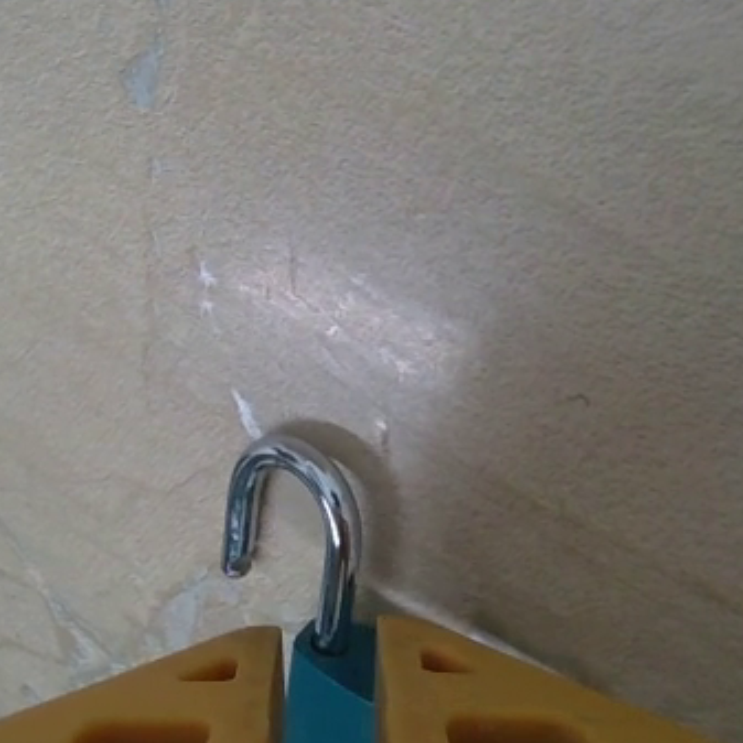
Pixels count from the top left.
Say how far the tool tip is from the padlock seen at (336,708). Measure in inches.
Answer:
0.4 in
